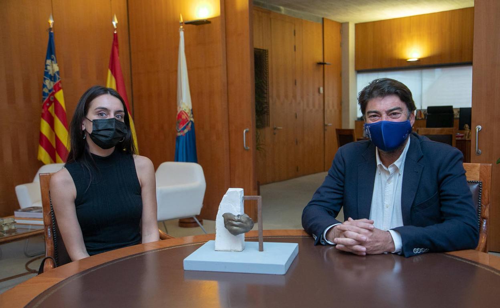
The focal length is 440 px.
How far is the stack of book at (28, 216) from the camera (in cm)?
320.1
